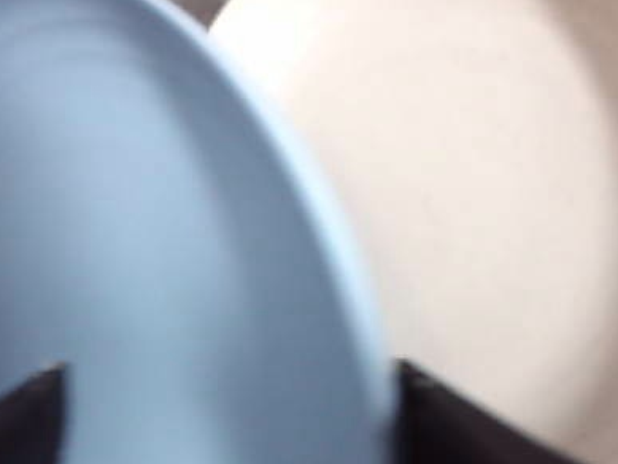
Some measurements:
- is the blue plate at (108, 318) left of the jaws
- Yes
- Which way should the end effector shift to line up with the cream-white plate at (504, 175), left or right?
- Right
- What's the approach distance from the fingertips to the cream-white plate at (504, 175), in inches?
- Approx. 4.0 in
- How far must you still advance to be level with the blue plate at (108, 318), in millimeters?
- Approx. 42 mm
